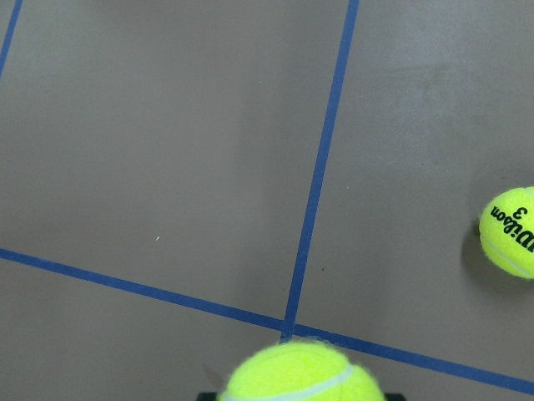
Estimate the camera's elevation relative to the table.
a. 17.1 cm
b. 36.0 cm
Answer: b
